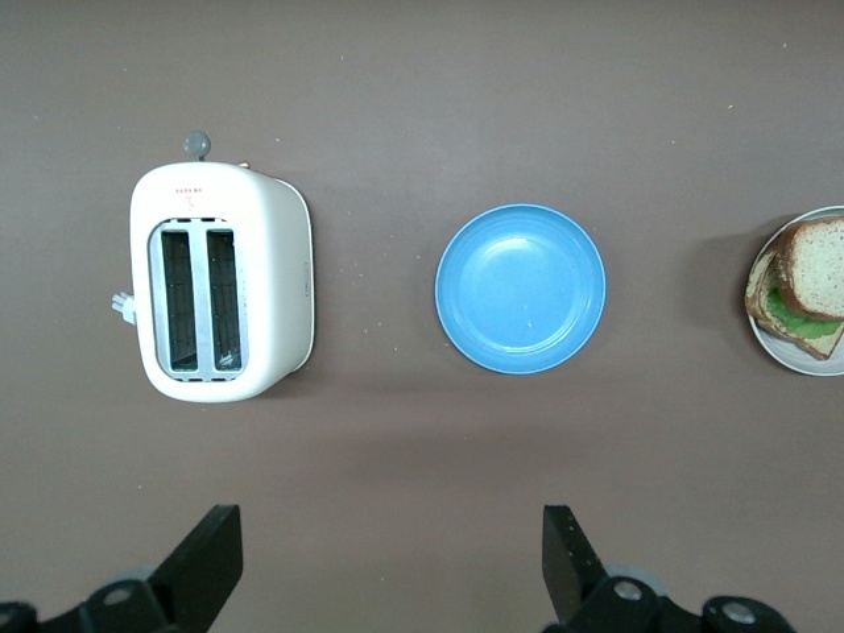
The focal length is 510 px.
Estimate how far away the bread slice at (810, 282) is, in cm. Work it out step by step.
Physical size ≈ 10.2 cm
Edge pixels: (810, 220), (810, 317)
Apparent size = 317 - 220 = 97 px
Distance = focal length · physical size / apparent size = 510 · 10.2 / 97 = 53.6 cm
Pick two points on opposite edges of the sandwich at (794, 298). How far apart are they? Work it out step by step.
Physical size ≈ 14.1 cm
Edge pixels: (794, 223), (794, 343)
Apparent size = 343 - 223 = 120 px
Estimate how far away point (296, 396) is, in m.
0.65
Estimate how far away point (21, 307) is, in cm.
63.6
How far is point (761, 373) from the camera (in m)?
0.63
